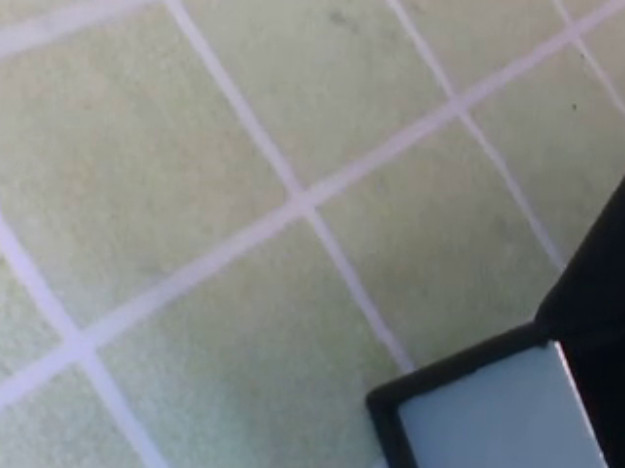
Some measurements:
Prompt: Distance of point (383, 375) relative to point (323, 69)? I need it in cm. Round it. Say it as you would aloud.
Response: five centimetres

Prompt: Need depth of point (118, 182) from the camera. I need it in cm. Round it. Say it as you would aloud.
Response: seventeen centimetres

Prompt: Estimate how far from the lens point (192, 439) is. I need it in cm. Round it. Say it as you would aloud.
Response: sixteen centimetres

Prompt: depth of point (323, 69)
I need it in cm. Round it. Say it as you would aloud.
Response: twenty centimetres

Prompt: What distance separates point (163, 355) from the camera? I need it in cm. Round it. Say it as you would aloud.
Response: sixteen centimetres

